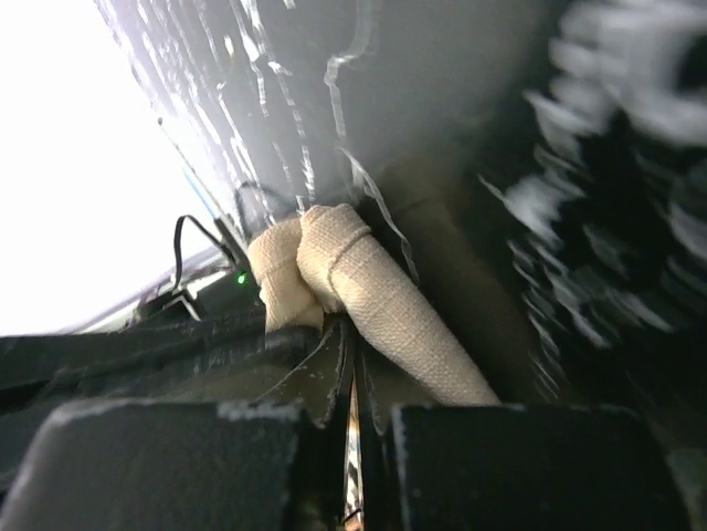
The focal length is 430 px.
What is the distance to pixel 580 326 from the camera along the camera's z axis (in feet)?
0.21

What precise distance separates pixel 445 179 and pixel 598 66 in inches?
1.32

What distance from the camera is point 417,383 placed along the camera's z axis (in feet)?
0.29

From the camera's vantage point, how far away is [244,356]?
112 mm

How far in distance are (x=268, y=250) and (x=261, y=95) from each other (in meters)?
0.05

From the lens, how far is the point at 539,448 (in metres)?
0.03

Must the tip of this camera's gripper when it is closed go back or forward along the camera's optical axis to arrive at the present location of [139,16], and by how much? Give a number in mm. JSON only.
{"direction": "forward", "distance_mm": 102}

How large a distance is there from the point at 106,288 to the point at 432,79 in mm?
828

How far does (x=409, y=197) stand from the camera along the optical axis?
0.09 metres

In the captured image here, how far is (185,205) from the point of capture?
0.74m

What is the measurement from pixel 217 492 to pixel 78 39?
625 mm

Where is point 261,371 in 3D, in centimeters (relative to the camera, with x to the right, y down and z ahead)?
(-2.5, 2.6, 11.1)

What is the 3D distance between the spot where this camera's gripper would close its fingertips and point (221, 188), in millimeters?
251

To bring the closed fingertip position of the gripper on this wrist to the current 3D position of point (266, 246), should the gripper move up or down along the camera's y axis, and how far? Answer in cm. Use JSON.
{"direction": "up", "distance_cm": 2.6}

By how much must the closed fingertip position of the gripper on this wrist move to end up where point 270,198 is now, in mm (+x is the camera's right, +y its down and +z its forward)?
(-40, -54, 58)

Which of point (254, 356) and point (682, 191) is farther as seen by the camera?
point (254, 356)

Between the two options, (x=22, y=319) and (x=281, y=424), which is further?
(x=22, y=319)

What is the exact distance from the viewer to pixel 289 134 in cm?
13.0

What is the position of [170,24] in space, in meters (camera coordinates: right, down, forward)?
(-0.084, -0.110, 0.193)

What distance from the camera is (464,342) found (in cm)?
10.2

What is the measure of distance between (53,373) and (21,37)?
544 mm

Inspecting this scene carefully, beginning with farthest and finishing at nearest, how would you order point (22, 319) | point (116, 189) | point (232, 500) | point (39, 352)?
point (22, 319) > point (116, 189) > point (39, 352) > point (232, 500)

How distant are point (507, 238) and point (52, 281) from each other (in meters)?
0.80

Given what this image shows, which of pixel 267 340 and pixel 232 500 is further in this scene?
pixel 267 340

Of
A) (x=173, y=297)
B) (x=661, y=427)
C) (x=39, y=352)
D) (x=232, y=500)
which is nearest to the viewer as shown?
(x=232, y=500)

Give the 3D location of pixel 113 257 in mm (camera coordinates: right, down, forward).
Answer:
(-412, -22, 723)

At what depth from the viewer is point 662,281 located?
0.154 feet
